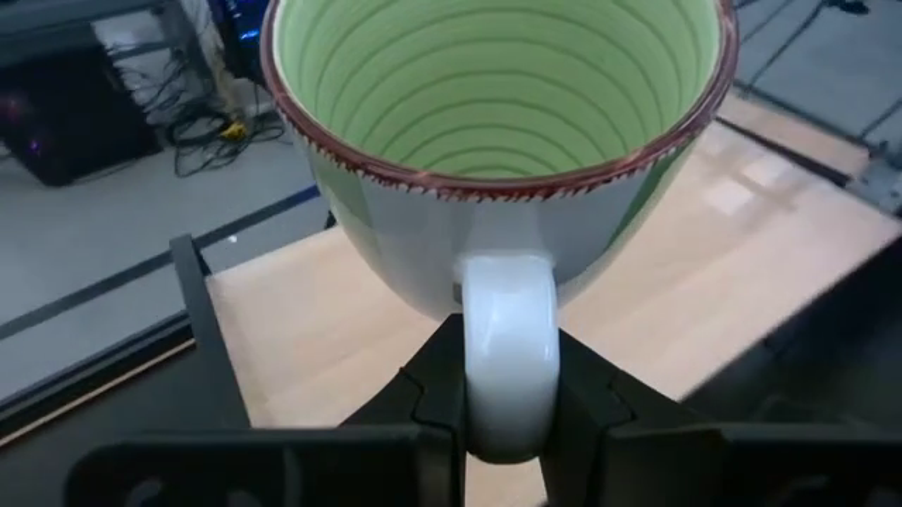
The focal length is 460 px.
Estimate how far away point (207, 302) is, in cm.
20.8
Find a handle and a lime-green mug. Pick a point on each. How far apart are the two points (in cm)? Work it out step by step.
Handle: pixel (512, 347), depth ≈ 6.9 cm
Lime-green mug: pixel (499, 119), depth ≈ 13.5 cm
Difference across the image ≈ 5.5 cm
Depth difference = 13.5 − 6.9 = 6.6 cm
Straight-line distance = √(difference across the image² + depth difference²) = √(5.5² + 6.6²) = 8.6 cm
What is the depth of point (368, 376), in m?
0.223
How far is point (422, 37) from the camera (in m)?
0.117
